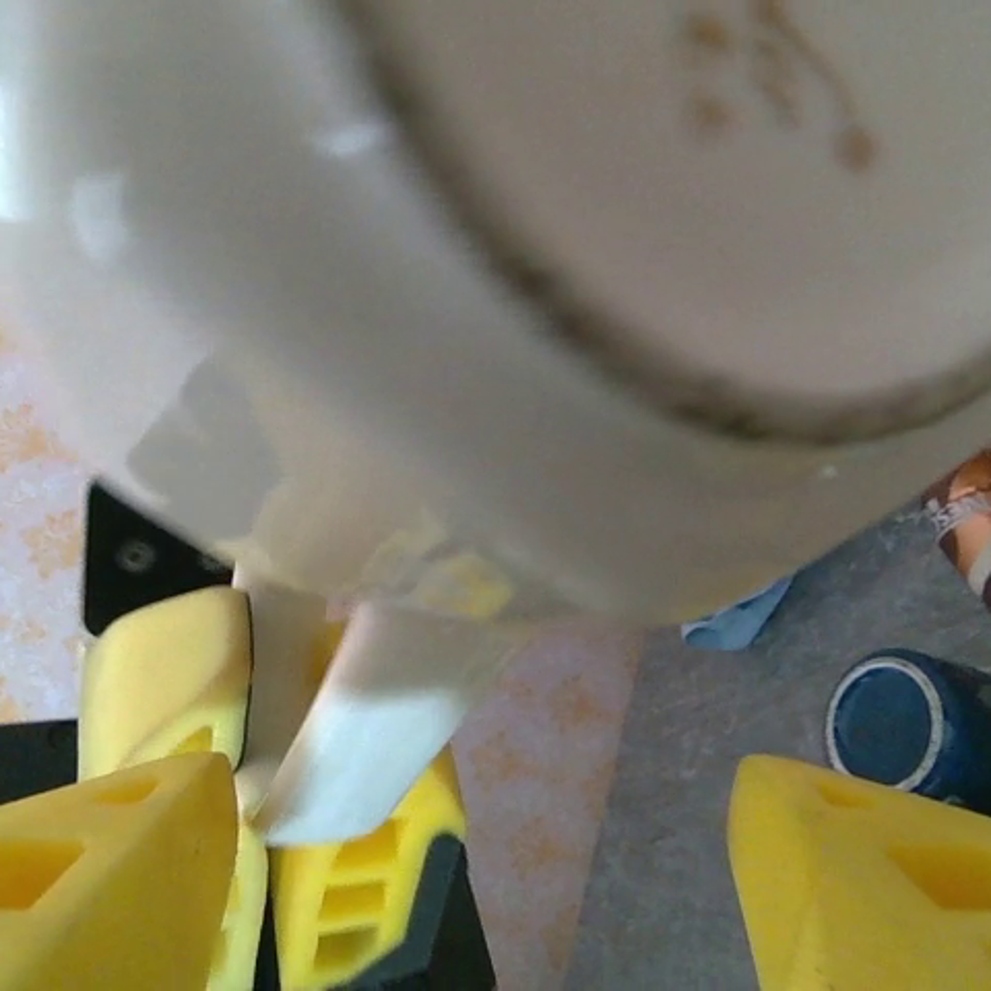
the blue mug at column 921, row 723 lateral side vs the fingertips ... Right
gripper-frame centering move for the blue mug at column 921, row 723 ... 208 mm right; 195 mm down
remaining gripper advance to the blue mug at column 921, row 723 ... 225 mm
